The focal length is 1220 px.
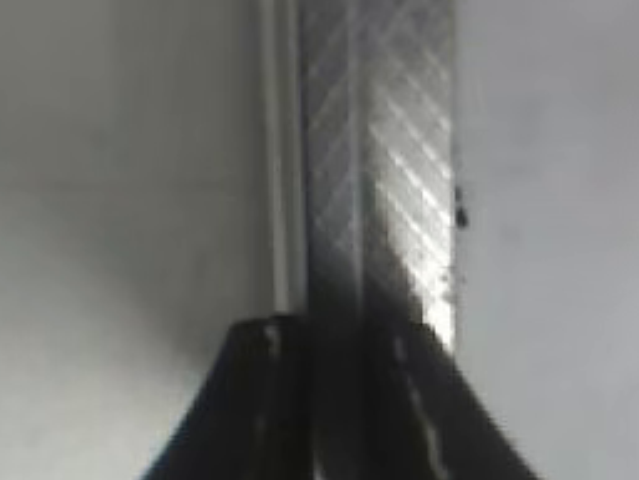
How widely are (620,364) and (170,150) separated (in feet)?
0.184

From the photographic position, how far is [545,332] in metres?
0.135

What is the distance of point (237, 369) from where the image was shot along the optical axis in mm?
110

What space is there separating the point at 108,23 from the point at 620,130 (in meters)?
0.054

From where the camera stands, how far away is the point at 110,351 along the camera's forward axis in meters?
0.127

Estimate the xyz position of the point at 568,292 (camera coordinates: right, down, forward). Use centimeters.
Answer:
(2.7, 0.5, 13.3)

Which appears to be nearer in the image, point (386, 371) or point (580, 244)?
point (386, 371)

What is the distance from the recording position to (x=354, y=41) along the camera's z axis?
0.359ft

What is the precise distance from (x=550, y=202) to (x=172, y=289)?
40mm

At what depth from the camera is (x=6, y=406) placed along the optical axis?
0.126 m

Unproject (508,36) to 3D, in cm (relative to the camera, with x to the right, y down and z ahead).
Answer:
(1.9, -2.0, 12.0)

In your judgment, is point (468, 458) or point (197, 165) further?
point (197, 165)

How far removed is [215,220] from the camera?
0.123m

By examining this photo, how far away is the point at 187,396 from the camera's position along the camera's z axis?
13.1 cm

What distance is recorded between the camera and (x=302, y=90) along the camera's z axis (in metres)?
0.111

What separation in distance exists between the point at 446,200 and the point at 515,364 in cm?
2.7

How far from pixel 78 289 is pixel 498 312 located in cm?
4.4

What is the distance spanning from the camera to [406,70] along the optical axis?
0.366ft

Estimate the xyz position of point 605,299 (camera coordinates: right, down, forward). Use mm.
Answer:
(31, 6, 135)

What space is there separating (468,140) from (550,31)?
14 millimetres
